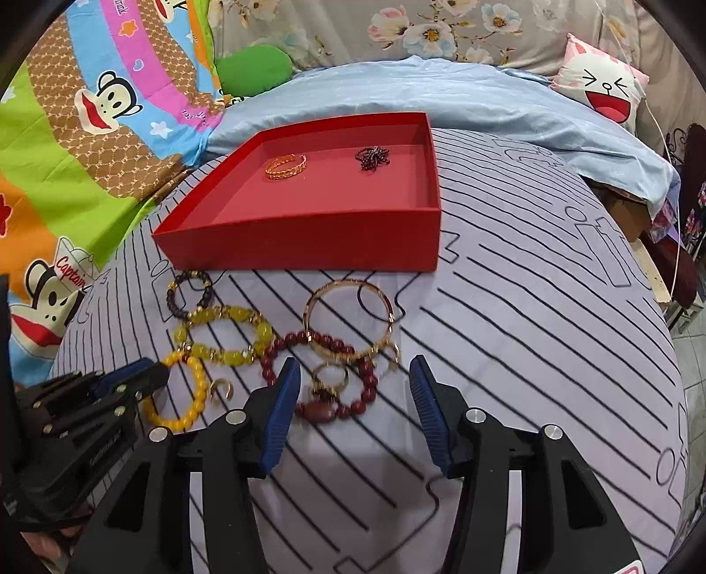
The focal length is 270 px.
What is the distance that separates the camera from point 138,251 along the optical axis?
0.938 feet

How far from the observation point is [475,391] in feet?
0.421

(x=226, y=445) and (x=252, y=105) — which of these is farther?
(x=252, y=105)

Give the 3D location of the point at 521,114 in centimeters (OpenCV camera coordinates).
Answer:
(31.0, -34.0, 35.3)

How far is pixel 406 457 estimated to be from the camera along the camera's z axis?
0.114 metres

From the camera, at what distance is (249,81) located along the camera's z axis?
0.782m

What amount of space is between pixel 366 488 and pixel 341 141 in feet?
1.247

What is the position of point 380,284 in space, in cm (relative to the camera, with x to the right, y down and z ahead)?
(1.7, -0.8, 18.2)

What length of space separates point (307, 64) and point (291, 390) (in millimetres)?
1368

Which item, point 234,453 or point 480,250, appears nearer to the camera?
point 234,453

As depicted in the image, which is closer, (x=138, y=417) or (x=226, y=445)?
(x=226, y=445)

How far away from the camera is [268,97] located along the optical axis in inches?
26.17

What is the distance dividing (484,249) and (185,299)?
250 mm

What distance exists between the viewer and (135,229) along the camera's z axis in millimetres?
339

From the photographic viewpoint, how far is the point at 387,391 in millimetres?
138

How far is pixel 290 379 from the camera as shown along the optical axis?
0.348ft

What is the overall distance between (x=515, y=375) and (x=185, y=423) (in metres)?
0.200
